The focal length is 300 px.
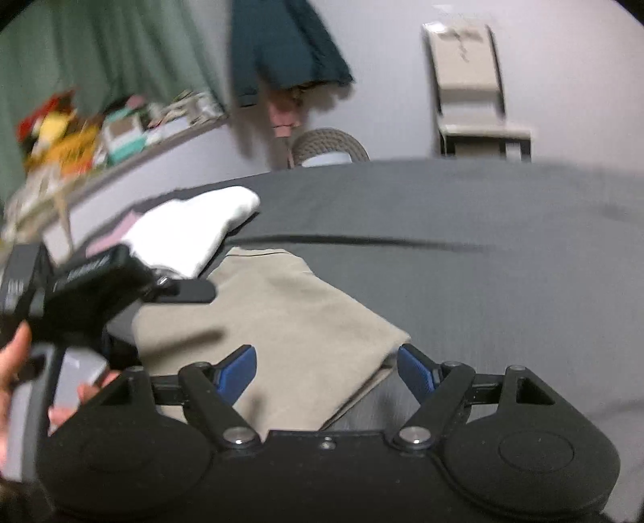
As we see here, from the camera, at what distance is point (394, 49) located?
1.192 m

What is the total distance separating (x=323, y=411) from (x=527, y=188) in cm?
44.0

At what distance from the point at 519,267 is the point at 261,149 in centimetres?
167.5

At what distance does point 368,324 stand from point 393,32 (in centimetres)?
162.7

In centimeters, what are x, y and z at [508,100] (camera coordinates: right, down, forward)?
(92.6, -92.6, 113.6)

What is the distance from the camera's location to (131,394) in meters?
0.067

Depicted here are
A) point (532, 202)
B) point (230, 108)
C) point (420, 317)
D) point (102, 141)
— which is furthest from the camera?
point (230, 108)

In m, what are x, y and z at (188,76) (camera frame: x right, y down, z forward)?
(-0.659, -0.954, 1.055)

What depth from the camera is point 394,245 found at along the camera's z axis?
0.338 metres

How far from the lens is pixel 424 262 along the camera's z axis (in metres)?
0.303

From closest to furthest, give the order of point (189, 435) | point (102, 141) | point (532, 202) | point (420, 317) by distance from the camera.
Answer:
point (189, 435) < point (420, 317) < point (532, 202) < point (102, 141)

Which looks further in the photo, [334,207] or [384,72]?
[384,72]

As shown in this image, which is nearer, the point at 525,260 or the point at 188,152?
the point at 525,260

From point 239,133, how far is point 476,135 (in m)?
1.173

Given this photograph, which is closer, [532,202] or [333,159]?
[532,202]

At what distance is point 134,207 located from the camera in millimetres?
764

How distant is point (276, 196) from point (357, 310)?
1.173 ft

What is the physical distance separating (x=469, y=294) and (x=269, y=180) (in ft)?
1.648

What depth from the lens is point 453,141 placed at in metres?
1.039

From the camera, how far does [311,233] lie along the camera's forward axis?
1.250ft

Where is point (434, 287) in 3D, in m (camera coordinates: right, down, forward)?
(0.100, 0.008, 0.271)

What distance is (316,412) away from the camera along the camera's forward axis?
0.586ft

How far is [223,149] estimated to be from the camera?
1.328 m
